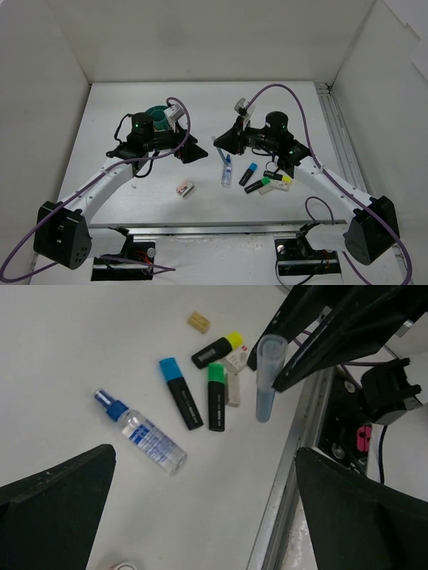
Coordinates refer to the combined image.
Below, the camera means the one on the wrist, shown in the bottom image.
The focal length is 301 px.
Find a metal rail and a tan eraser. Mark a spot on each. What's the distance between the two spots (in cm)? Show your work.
Metal rail: pixel (286, 474), depth ≈ 45.5 cm
Tan eraser: pixel (197, 322), depth ≈ 47.1 cm
Gap across the image ≈ 27.3 cm
Depth gap = 47.1 − 45.5 = 1.6 cm
Total distance = √(gap across the image² + depth gap²) = √(27.3² + 1.6²) = 27.3 cm
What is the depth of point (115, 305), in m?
0.424
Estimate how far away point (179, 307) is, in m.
0.479
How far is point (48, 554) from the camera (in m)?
0.092
